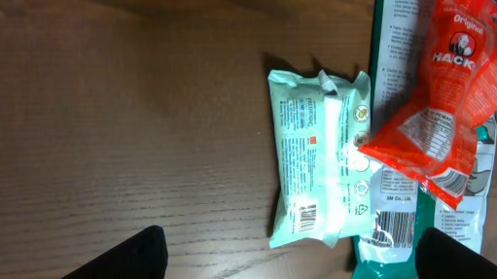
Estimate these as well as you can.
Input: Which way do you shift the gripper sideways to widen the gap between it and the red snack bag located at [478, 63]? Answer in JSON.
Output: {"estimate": "left"}
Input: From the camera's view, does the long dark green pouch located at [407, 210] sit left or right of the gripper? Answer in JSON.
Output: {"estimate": "right"}
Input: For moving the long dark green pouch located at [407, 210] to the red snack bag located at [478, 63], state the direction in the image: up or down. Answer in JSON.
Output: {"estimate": "up"}
